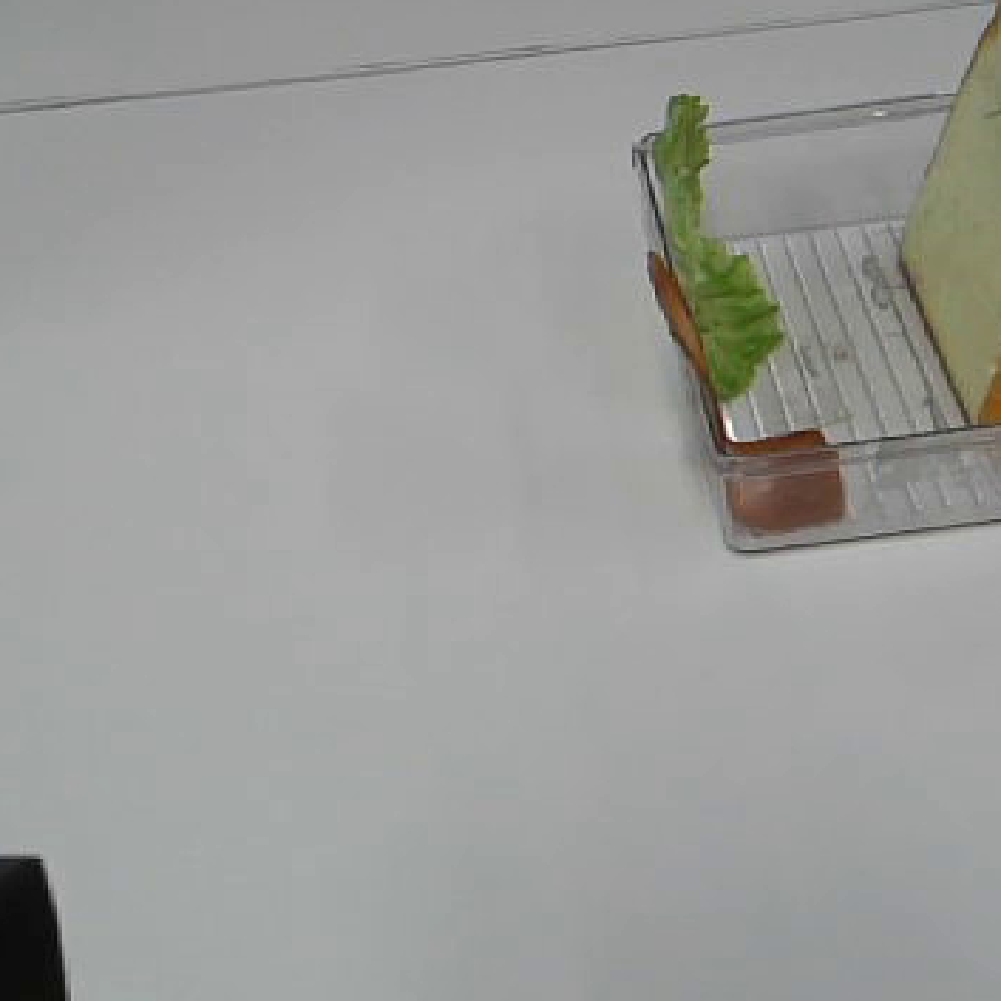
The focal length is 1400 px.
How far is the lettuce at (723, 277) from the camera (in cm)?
50.9
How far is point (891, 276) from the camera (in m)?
0.565
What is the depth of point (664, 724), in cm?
43.0
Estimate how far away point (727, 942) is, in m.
0.381
